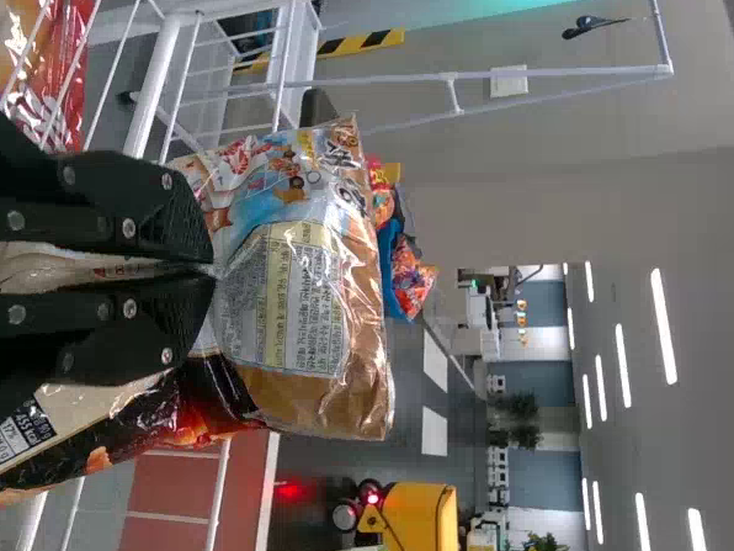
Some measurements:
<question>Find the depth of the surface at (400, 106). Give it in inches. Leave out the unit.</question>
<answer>64.1</answer>
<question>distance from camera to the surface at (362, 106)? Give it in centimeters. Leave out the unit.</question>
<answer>168.9</answer>
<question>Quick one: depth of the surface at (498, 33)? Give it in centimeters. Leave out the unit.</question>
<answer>166.1</answer>
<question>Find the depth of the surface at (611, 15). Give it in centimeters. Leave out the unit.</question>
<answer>150.4</answer>
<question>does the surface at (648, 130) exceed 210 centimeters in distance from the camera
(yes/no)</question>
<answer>No.</answer>
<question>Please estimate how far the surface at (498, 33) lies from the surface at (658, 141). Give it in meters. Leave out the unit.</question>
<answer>0.666</answer>
